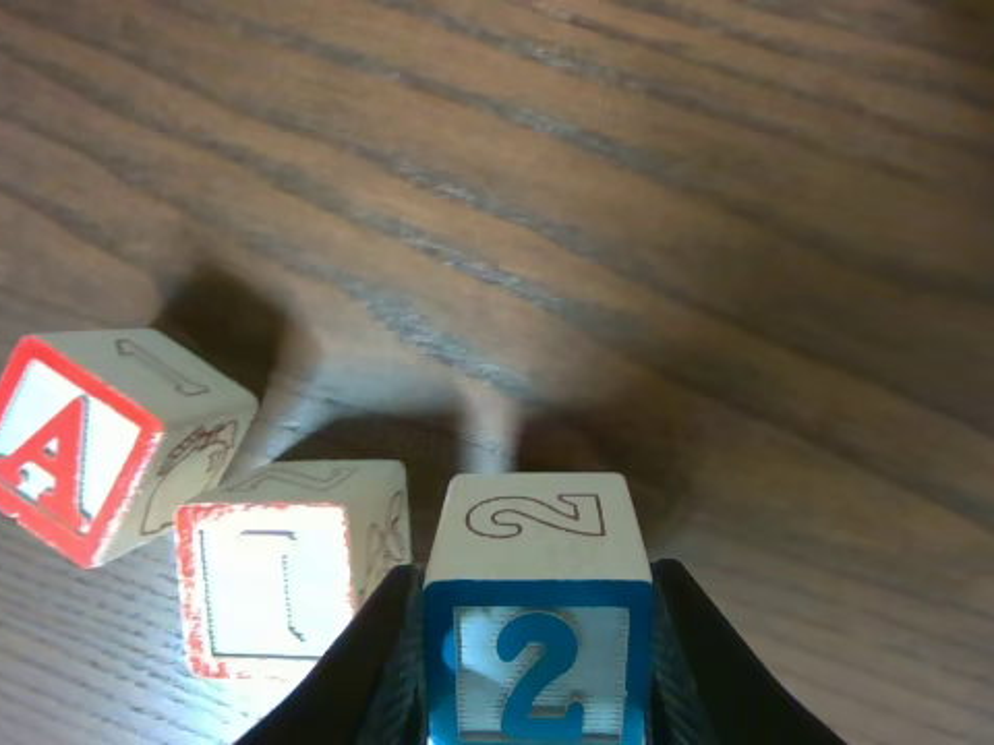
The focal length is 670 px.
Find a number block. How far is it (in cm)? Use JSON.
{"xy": [295, 541], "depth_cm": 10.6}
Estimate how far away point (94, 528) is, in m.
0.110
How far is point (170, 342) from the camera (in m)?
0.136
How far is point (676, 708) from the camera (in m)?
0.060
